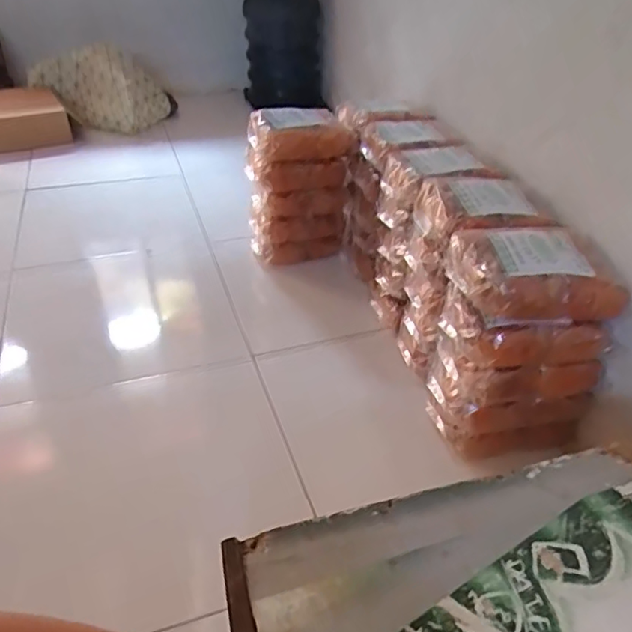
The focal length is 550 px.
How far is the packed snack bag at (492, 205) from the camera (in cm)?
77.0
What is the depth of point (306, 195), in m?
1.066
